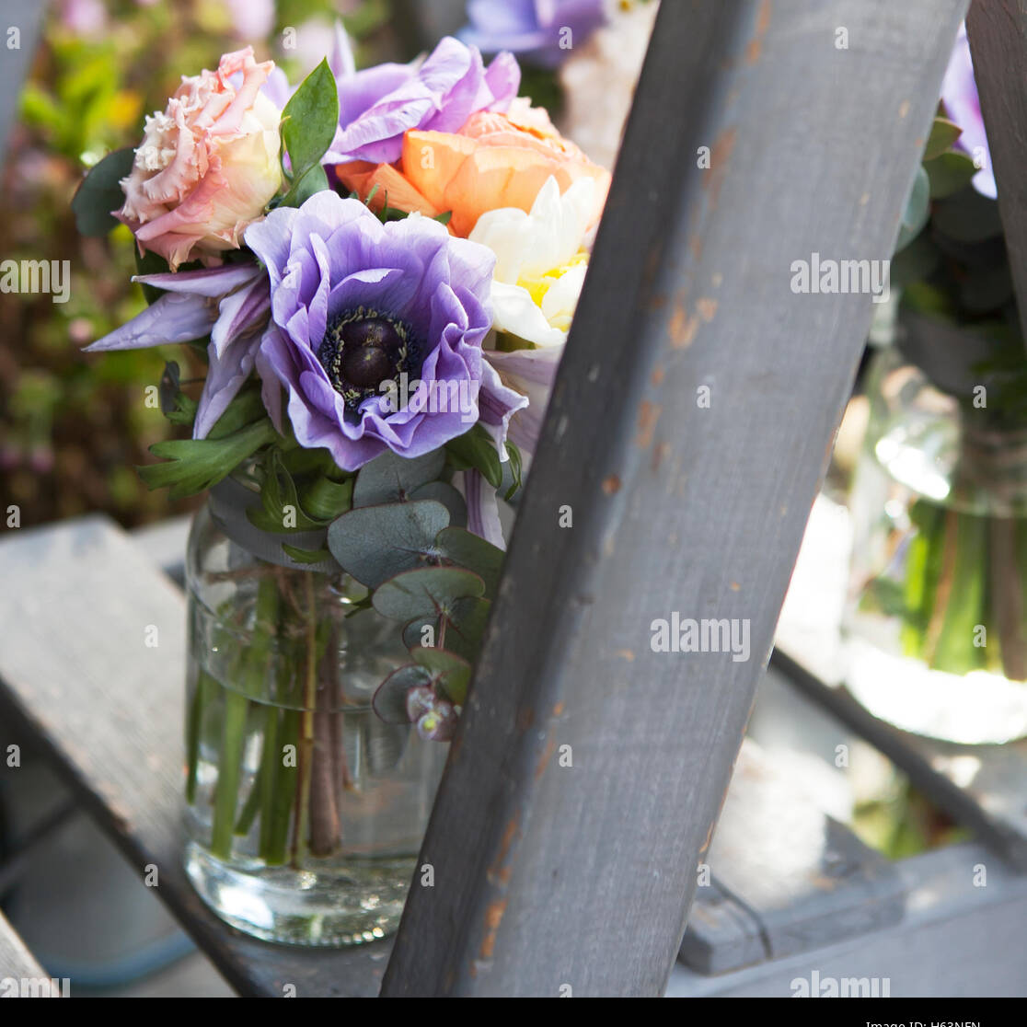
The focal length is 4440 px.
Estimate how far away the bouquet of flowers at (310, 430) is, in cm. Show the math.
Opposite edges: (458, 41), (212, 910)
Real span ≈ 23.9 cm
Span in pixels = √((458 − 212)² + (910 − 41)²) = 903 px
Depth = focal length × real span ÷ span in pixels = 4440 × 23.9 ÷ 903 = 117.5 cm
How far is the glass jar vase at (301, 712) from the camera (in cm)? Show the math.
Opposite edges: (315, 573), (315, 948)
Real span ≈ 10.5 cm
Span in pixels = 948 − 573 = 375 px
Depth = focal length × real span ÷ span in pixels = 4440 × 10.5 ÷ 375 = 124.3 cm
